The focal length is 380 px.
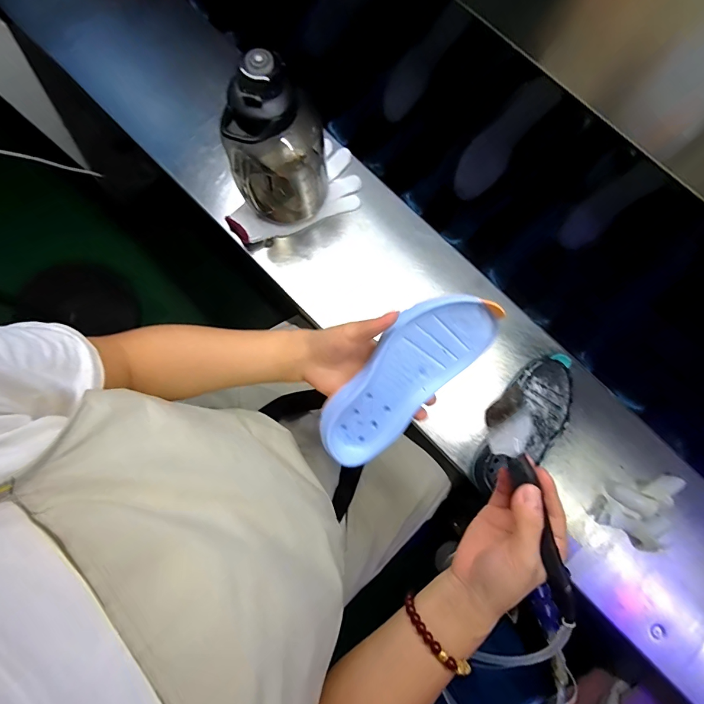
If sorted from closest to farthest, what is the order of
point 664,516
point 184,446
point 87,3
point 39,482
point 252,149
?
point 39,482 → point 184,446 → point 252,149 → point 664,516 → point 87,3

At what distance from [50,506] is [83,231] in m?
1.380

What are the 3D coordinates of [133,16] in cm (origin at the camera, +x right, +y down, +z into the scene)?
(-42.9, -66.1, 75.8)

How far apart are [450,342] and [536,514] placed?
0.504ft

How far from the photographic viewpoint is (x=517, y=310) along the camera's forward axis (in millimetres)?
617

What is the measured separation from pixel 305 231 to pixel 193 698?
56.9cm

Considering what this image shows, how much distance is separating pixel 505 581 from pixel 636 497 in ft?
1.199

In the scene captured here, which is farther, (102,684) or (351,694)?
(351,694)

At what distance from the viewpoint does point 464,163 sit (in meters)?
0.651

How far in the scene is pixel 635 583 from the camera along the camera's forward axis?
1.756 ft

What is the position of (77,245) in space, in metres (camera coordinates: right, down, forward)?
(-0.910, -0.354, 1.277)

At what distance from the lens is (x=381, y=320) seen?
320 millimetres

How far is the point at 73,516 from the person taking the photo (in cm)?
17.4

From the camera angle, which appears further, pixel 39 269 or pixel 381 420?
pixel 39 269

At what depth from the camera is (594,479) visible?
21.49 inches

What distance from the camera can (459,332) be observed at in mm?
348

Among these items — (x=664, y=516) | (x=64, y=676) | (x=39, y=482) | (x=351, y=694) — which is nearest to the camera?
(x=64, y=676)

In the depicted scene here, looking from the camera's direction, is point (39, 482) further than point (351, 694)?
No

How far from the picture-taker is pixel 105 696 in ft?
0.474

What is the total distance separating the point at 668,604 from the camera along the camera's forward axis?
0.531m

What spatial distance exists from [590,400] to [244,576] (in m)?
0.550

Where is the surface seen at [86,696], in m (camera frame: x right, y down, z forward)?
(-0.097, 0.126, 0.140)

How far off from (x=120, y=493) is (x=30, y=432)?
0.172 feet
